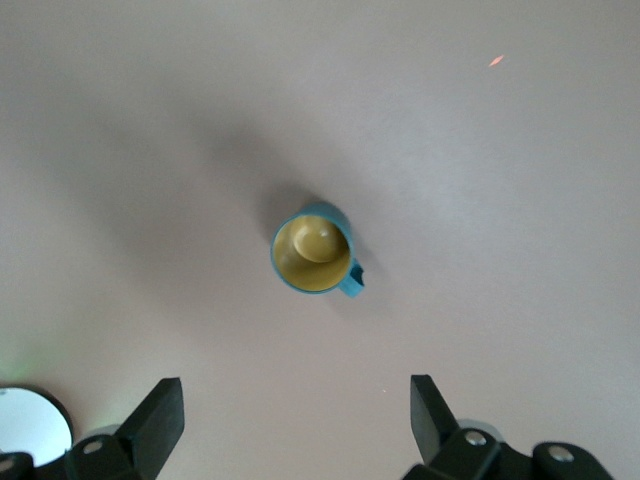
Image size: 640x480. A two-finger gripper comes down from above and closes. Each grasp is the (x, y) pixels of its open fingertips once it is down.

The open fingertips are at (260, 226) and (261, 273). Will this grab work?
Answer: No

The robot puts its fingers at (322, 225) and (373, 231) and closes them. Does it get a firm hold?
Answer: Yes

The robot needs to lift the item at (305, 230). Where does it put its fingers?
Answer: [[347, 299], [352, 220]]

